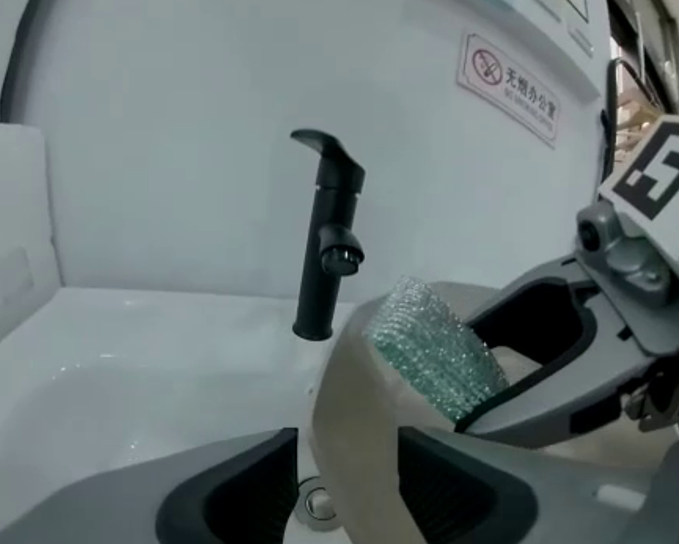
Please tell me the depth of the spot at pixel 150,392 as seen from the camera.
159mm

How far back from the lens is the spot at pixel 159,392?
164mm

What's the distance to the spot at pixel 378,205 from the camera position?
326mm

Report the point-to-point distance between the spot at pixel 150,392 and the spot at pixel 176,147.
281mm

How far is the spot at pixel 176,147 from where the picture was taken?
258mm

